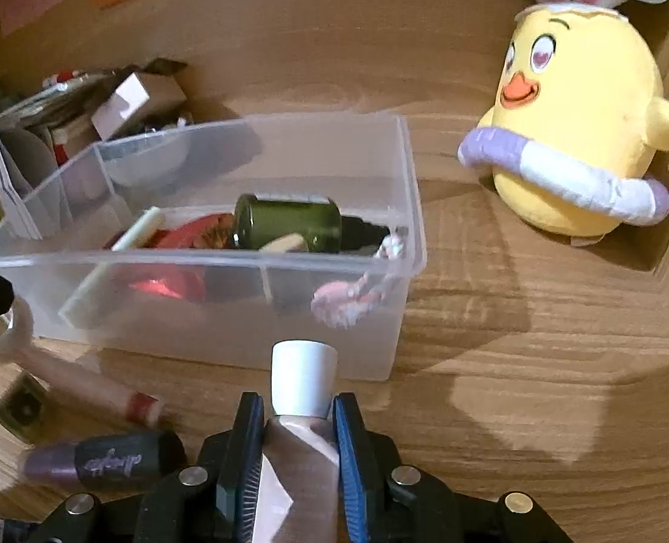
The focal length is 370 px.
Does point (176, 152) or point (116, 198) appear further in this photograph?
point (116, 198)

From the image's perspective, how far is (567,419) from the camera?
144 millimetres

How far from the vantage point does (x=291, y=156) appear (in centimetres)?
26.3

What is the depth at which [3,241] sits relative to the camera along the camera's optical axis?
174mm

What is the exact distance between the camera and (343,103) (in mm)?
342

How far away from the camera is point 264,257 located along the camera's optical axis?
0.124m

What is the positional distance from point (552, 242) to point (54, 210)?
1.238 ft

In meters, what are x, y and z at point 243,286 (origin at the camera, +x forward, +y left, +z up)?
(0.135, 0.033, -0.005)

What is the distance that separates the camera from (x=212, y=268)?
0.129 metres

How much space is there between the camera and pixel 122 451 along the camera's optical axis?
0.118 meters

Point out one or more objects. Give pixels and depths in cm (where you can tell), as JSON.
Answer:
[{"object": "pink lip gloss", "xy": [90, 390]}, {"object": "small charm", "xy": [23, 408], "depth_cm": 13.8}, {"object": "green bottle", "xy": [289, 224], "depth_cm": 19.1}, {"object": "purple-black lip tube", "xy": [102, 463], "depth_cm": 11.5}, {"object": "pink cord", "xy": [349, 300]}, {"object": "clear plastic bin", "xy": [407, 227]}]

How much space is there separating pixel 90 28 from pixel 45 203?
0.255m

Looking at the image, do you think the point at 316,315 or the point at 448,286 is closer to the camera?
the point at 316,315

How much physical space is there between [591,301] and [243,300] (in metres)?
0.211

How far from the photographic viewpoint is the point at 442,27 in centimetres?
27.5

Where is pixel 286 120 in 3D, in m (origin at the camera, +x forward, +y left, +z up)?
(0.244, 0.031, 0.106)

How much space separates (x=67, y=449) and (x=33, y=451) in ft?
0.086

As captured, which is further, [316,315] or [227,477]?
[316,315]
